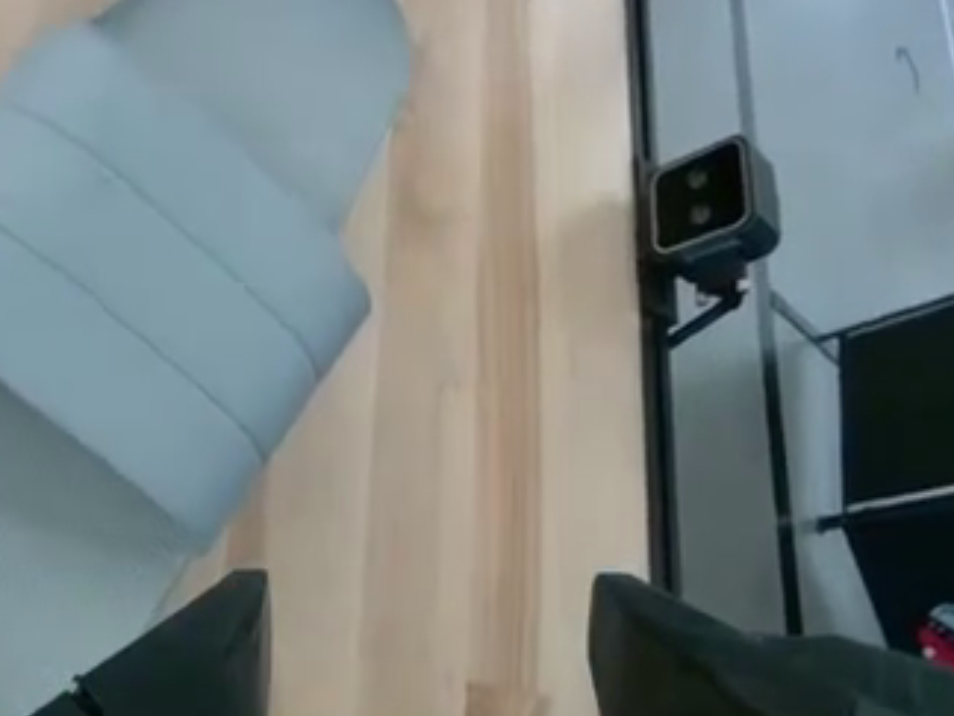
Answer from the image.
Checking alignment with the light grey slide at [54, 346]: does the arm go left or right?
left
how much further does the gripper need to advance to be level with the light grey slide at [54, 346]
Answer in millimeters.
88
